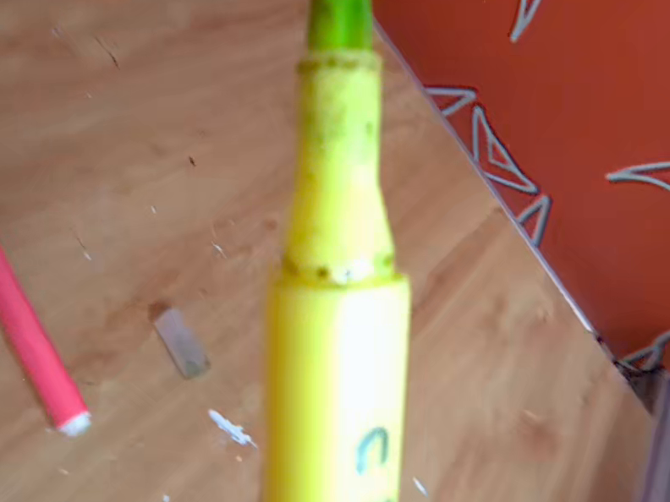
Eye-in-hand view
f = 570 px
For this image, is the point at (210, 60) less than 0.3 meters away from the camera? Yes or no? no
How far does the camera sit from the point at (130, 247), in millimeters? 316 millimeters
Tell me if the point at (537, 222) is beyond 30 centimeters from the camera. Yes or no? yes
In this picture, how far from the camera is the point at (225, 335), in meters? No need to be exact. 0.33 meters
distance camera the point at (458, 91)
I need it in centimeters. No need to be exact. 65 centimeters
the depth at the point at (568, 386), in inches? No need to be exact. 20 inches
